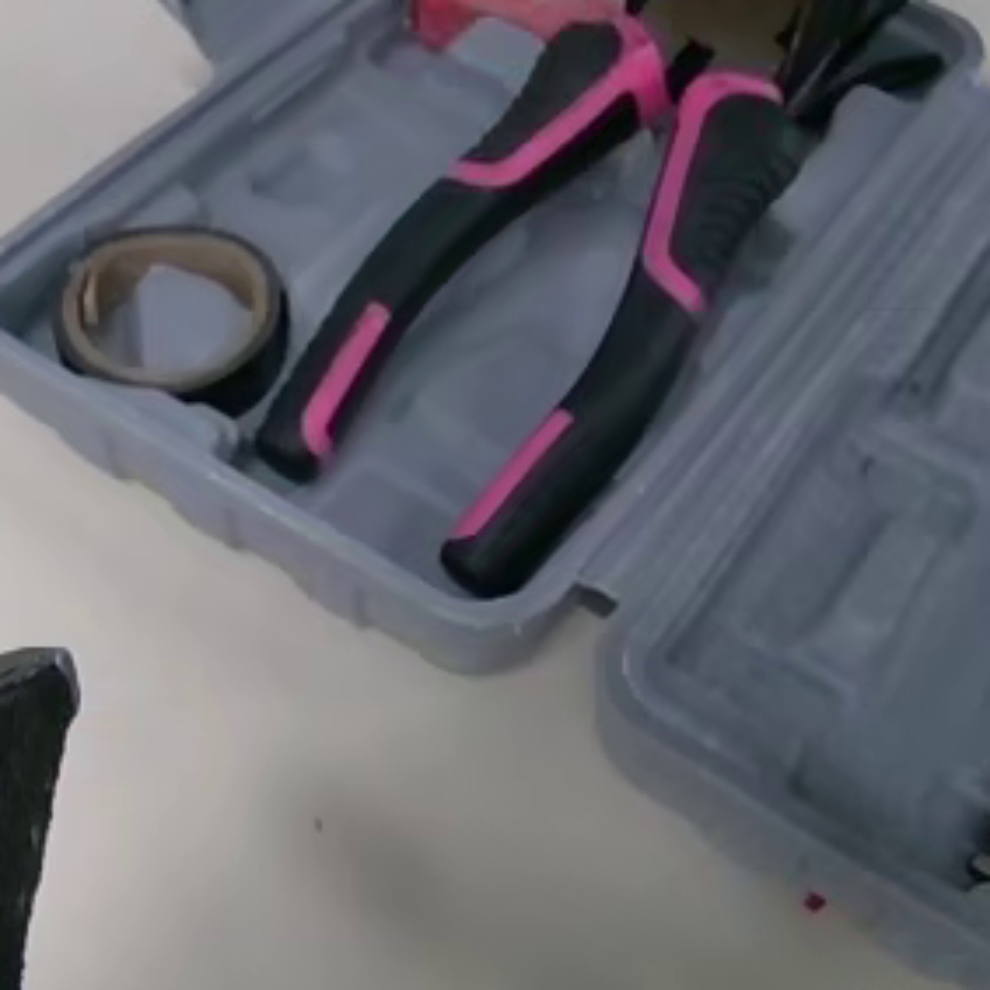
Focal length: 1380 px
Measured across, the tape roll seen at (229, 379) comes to 1.6 in.
